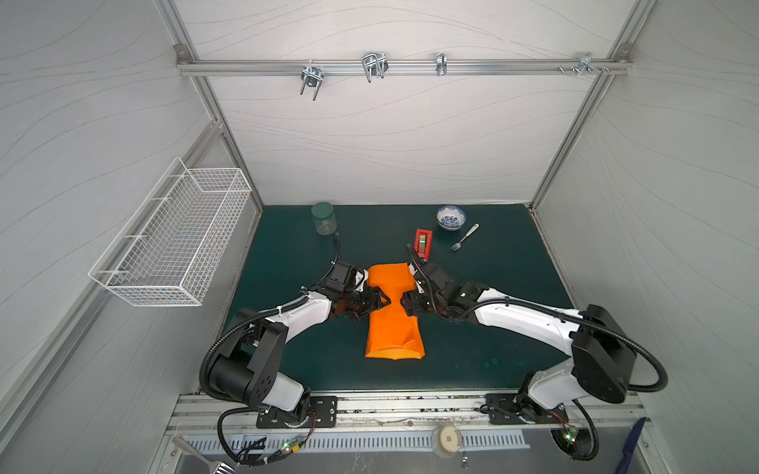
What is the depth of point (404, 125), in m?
0.997
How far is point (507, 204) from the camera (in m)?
1.261
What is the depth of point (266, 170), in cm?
113.6
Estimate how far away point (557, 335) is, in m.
0.468
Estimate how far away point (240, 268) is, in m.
1.099
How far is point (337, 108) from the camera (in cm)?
94.1
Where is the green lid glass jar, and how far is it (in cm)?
(323, 215), 107.4 cm
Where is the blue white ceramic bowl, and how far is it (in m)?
(451, 217), 1.182 m
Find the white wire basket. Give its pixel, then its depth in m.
(170, 251), 0.700 m
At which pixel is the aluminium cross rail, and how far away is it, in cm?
(569, 66), 81.9 cm
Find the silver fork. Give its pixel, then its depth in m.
(457, 246), 1.115 m
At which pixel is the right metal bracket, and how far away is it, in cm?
(587, 63), 78.6 cm
